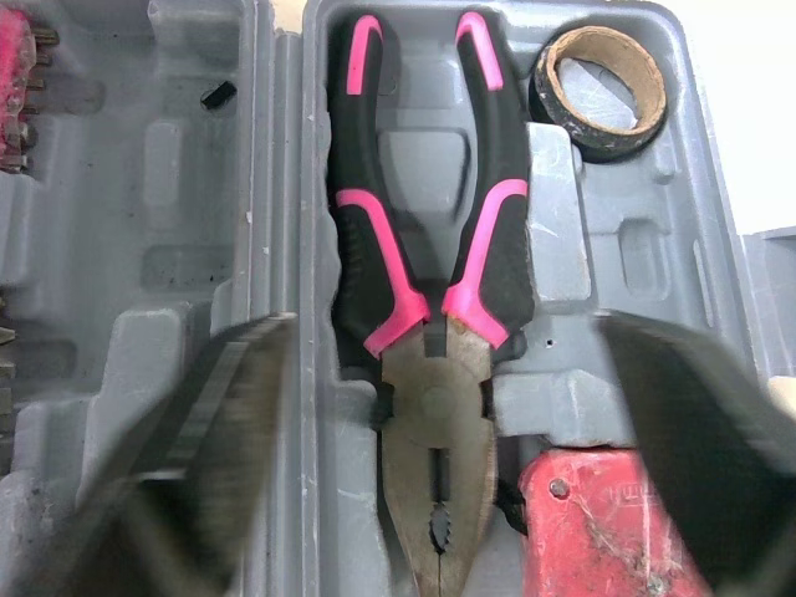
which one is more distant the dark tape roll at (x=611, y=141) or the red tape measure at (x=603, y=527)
dark tape roll

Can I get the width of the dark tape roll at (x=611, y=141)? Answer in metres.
0.042

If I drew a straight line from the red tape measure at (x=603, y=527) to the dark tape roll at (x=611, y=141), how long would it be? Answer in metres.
0.106

